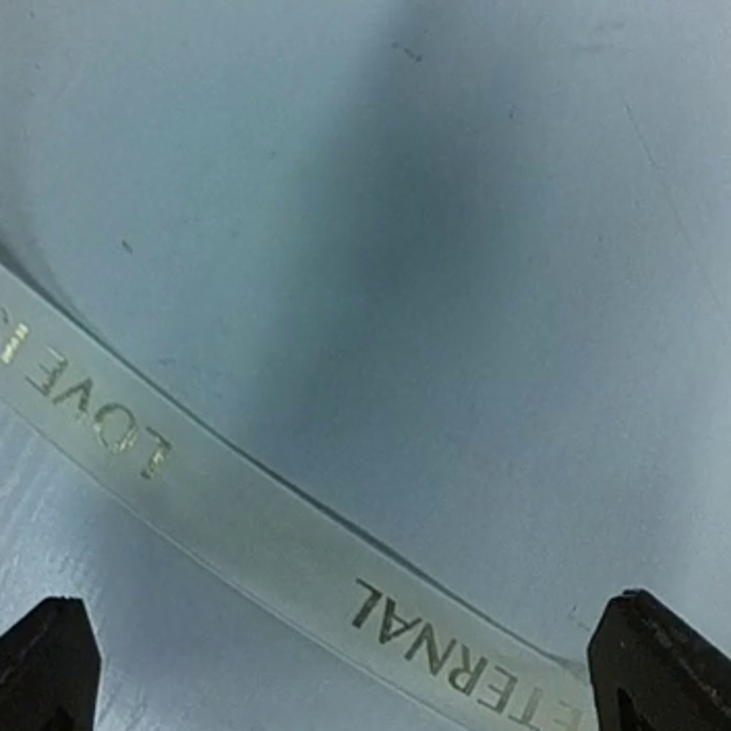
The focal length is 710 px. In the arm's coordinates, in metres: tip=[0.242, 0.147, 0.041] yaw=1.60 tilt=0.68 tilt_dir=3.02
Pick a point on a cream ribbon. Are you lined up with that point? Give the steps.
Cream ribbon: at (112, 444)
Spot straight below the gripper: (328, 574)
Error right in the picture ≈ -0.044 m
Error up in the picture ≈ 0.027 m
Picture right, in the arm's axes = (cos(yaw), sin(yaw)) = (cos(1.60), sin(1.60)) = (-0.029, 1.000)
Picture up, in the arm's axes = (-sin(yaw), cos(yaw)) = (-1.000, -0.029)
Move = error right × picture right + error up × picture up = -0.044 × (-0.029, 1.000) + 0.027 × (-1.000, -0.029) = (-0.026, -0.045) m
Goal = tip + move = (0.242, 0.147) + (-0.026, -0.045) = (0.216, 0.102) m
Distance to move = √((-0.026)² + (-0.045)²) = 0.052 m
Lined up (within 0.02 m)? 0.052 ≥ 0.02, so no
